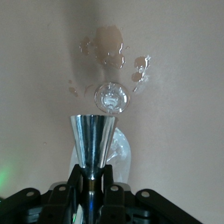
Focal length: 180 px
Prompt: Along the viewing direction, how far away is the spot at 179,205?
Response: 55.1 centimeters

Prompt: In three-dimensional space, how far apart are the small metal measuring cup at 93,144 and the spot at 86,195?
Response: 3.9 centimeters

Prompt: Identify the one closer to the camera: the small metal measuring cup at 93,144 or the spot at 9,114.
Response: the small metal measuring cup at 93,144

Prompt: Need to know if the spot at 86,195 is further from the camera than the spot at 58,199.
Response: yes

Prompt: Say which is more distant from the camera: the spot at 21,48 or the spot at 195,130.
Response: the spot at 195,130

Prompt: depth from camera for the spot at 148,112
Response: 36.2 centimeters

Prompt: If you stretched a string from the spot at 148,112 straight to the spot at 9,114, how long would it be?
Response: 30.9 centimeters

